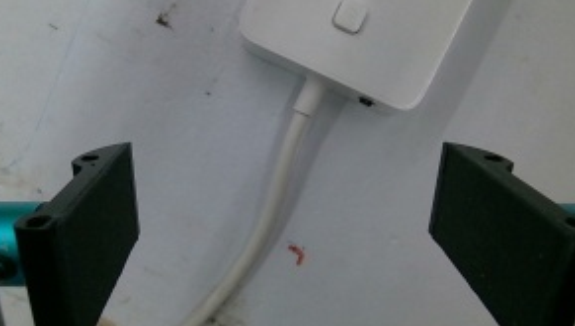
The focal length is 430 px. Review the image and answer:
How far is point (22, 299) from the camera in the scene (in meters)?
0.219

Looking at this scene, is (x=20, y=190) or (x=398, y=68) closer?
(x=398, y=68)

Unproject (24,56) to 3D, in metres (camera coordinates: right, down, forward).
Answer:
(-0.138, -0.056, 0.210)

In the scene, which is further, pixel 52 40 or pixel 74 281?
pixel 52 40

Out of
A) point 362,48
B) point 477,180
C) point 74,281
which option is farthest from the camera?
point 362,48

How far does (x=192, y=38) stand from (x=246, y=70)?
3.1 centimetres

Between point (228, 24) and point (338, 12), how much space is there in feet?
0.195

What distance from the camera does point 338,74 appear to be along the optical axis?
7.32 inches

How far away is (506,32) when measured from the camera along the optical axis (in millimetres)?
217

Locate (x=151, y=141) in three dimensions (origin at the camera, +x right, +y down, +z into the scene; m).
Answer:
(-0.070, -0.011, 0.215)

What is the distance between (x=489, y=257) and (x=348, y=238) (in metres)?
0.130

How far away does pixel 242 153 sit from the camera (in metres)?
0.216

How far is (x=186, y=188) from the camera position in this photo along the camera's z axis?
0.711 feet

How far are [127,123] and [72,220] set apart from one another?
15.2 cm

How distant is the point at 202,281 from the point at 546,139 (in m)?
0.185

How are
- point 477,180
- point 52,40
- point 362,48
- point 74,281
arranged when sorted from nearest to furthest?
point 74,281
point 477,180
point 362,48
point 52,40

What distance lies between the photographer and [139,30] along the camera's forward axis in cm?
21.1

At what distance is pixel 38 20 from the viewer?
210 millimetres

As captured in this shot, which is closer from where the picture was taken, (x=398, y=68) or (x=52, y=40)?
(x=398, y=68)

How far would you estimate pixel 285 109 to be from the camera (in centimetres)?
21.5

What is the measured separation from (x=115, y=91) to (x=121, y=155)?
125mm

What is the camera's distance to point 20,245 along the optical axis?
6.7 centimetres

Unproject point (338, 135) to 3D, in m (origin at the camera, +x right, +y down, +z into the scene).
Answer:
(0.025, -0.014, 0.217)
